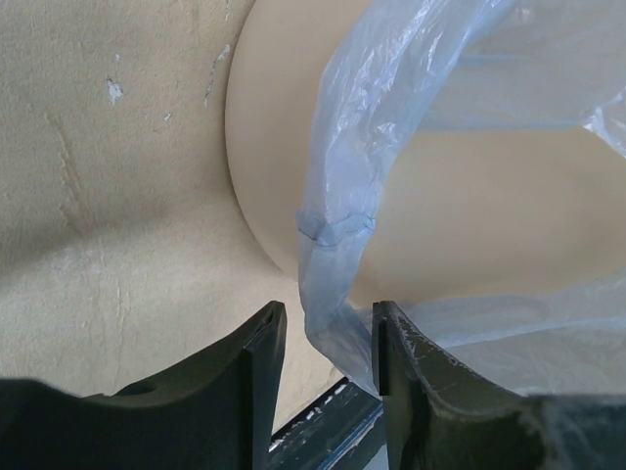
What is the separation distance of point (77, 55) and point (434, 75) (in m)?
0.125

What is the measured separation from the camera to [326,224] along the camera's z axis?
0.436 feet

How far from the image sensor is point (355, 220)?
13.8cm

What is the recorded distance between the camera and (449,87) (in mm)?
135

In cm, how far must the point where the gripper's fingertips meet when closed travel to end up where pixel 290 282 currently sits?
12.2

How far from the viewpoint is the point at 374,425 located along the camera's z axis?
1.270 ft

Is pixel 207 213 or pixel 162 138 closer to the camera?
pixel 162 138

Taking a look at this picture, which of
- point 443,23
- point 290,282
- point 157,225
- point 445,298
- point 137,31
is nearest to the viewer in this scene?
point 443,23

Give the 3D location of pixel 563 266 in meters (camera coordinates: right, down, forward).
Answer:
(0.086, 0.011, 0.136)

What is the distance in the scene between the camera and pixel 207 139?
20.2 centimetres

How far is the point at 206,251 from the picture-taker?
216 millimetres

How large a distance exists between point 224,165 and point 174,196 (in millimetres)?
29

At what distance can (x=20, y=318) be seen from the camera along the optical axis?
0.163 metres

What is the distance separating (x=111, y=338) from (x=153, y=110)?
0.099 m

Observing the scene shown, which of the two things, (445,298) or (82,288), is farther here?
(82,288)

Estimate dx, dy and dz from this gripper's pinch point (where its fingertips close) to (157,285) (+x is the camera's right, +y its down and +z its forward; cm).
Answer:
(-7.8, -0.3, 5.3)

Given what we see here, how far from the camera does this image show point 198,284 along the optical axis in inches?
8.54

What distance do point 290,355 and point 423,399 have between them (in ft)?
0.745

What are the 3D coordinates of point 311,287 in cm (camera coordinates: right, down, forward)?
(0.0, 1.8, 14.2)

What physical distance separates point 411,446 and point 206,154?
0.165 meters

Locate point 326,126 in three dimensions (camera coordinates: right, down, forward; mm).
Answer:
(4, -33, 129)

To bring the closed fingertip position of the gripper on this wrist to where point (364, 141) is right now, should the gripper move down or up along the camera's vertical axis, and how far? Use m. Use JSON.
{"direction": "up", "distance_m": 0.056}

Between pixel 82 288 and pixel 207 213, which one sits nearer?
pixel 82 288

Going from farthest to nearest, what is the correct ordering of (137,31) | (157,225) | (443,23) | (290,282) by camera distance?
(290,282) → (157,225) → (137,31) → (443,23)

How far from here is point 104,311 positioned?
18.5cm

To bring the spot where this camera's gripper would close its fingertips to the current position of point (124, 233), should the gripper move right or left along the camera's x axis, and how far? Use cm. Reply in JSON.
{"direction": "left", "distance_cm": 8.6}

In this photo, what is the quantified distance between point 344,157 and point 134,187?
9.7 cm
